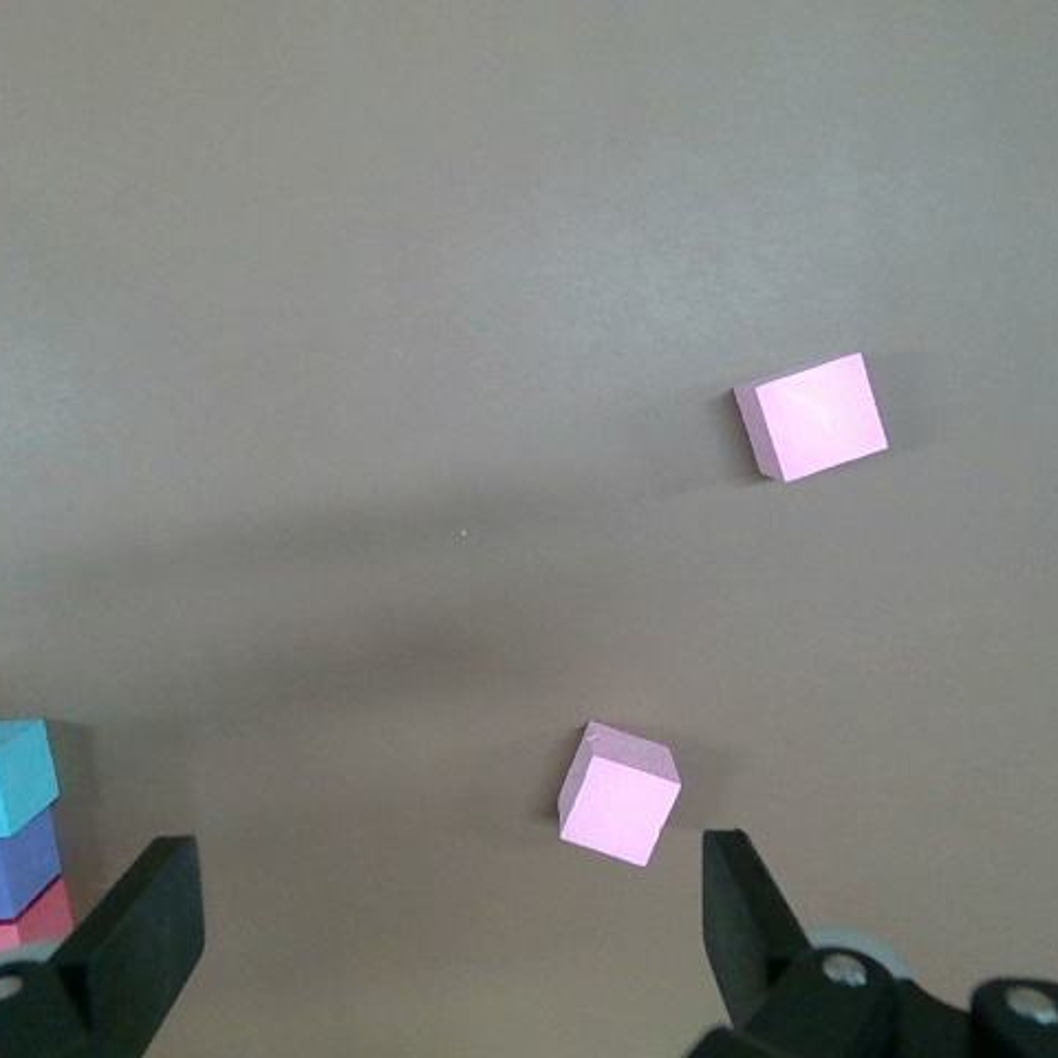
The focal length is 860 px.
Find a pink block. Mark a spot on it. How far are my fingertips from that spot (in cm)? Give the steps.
Where the fingertips would meet: pixel (453, 843), depth: about 16.4 cm
Pink block: pixel (620, 792), depth: about 53.6 cm
Ahead = object depth - fingertip depth = 53.6 - 16.4 = 37.2 cm
Right of the fingertips: about 8.0 cm
Down from the fingertips: about 10.4 cm
Distance = sqrt(ahead^2 + right^2 + down^2) = sqrt(37.2^2 + 8.0^2 + 10.4^2) = 39.4 cm
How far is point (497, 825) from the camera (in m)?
0.609
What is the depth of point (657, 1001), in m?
0.627
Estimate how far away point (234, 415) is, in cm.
56.9
